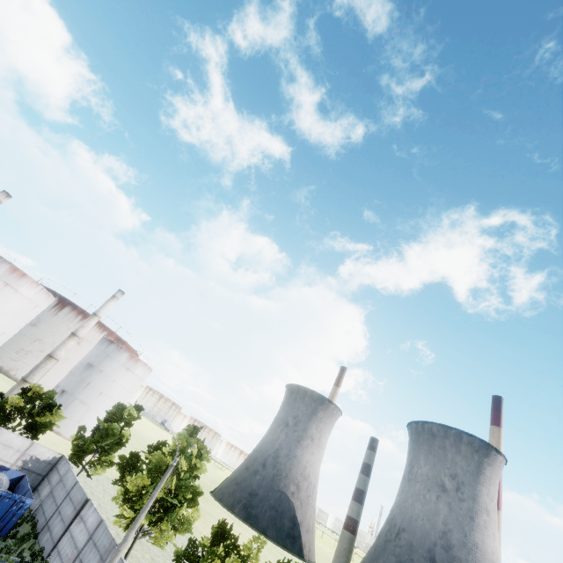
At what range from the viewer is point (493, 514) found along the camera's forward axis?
219ft

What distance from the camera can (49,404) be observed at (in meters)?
27.7

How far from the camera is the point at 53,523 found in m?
20.5

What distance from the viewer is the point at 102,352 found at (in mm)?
57375

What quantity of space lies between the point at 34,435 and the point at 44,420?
2577mm

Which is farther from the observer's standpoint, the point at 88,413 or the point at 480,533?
the point at 480,533

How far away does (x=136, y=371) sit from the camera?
194 feet

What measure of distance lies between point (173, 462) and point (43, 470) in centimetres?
1745

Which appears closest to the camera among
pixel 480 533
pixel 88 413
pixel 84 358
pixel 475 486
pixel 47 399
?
pixel 47 399

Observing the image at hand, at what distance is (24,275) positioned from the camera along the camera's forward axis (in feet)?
153

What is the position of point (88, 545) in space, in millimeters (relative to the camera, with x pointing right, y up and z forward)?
(-12143, -16624, 17703)

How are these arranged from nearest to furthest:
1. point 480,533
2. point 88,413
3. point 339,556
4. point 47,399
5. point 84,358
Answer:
point 47,399 → point 88,413 → point 84,358 → point 480,533 → point 339,556

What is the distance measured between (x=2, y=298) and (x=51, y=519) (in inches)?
1537

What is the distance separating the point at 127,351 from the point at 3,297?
21.9 metres

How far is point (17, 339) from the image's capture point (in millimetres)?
76125

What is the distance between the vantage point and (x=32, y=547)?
62.0ft

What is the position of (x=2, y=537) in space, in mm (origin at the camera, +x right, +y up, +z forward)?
(-18061, -16582, 18203)

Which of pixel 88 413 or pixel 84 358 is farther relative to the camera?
pixel 84 358

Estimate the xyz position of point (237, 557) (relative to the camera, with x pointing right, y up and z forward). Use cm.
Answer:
(-253, -1604, 1638)

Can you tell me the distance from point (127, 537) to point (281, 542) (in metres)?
85.1

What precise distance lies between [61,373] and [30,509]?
69.5 meters

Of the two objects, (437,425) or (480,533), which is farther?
(437,425)

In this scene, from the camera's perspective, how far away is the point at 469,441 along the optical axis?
73000mm
